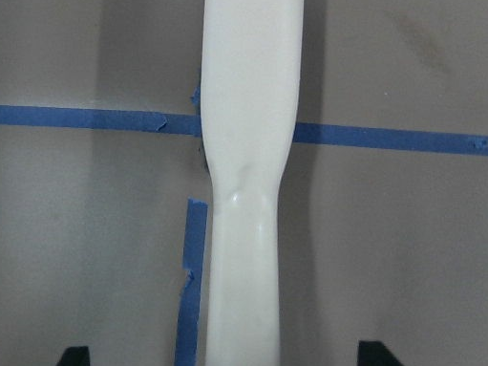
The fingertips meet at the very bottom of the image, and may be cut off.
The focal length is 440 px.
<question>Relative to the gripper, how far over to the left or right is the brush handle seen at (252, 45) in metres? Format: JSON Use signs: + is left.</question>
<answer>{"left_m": -0.013}</answer>
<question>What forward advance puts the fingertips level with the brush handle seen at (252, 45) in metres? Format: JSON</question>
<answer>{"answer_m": 0.022}</answer>
